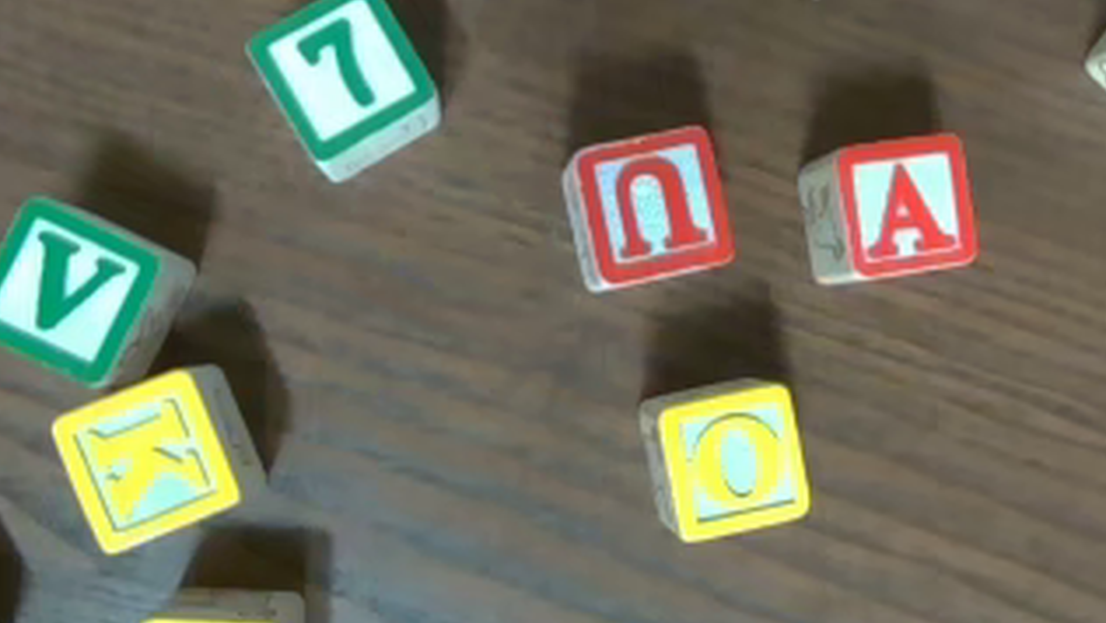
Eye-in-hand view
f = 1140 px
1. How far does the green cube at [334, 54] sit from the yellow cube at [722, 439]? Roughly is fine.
I'd say 12 cm.
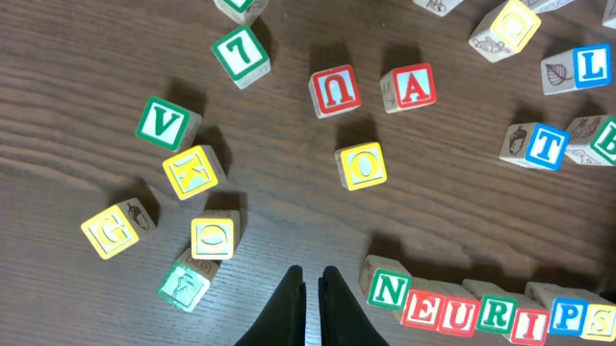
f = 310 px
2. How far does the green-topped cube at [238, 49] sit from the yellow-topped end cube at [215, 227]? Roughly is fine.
I'd say 12 cm.
